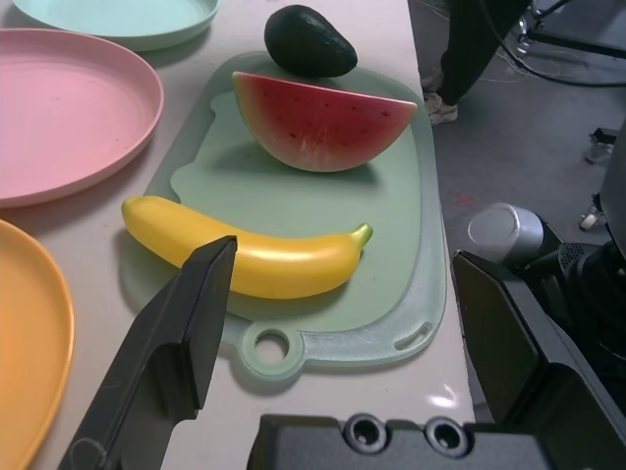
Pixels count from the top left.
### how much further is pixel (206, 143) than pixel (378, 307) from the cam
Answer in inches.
2.7in behind.

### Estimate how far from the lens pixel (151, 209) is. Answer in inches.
8.9in or so.

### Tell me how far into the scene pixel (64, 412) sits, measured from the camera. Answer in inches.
Depth: 7.4in.

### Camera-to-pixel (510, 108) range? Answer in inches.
Estimated at 79.7in.

